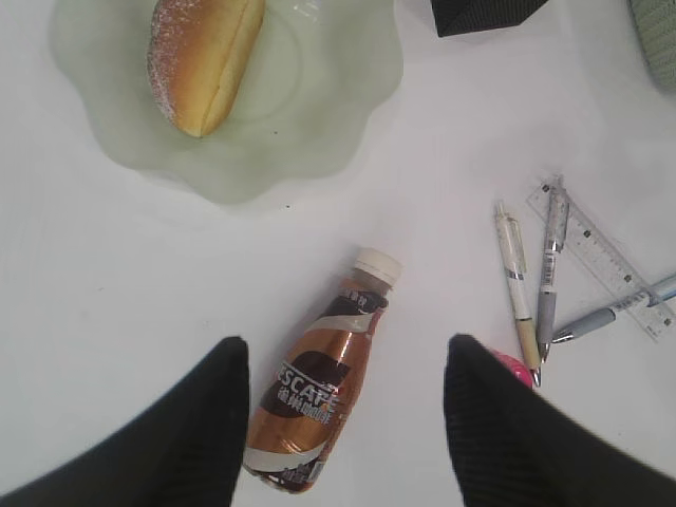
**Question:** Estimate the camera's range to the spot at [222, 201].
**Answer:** The camera sees the spot at [222, 201] at a depth of 37.7 centimetres.

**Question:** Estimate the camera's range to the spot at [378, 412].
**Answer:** The camera sees the spot at [378, 412] at a depth of 39.2 centimetres.

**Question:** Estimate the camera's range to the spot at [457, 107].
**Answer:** The camera sees the spot at [457, 107] at a depth of 41.1 centimetres.

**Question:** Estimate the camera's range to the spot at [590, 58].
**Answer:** The camera sees the spot at [590, 58] at a depth of 43.3 centimetres.

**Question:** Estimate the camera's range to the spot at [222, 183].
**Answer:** The camera sees the spot at [222, 183] at a depth of 34.6 centimetres.

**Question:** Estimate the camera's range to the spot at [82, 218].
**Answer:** The camera sees the spot at [82, 218] at a depth of 36.1 centimetres.

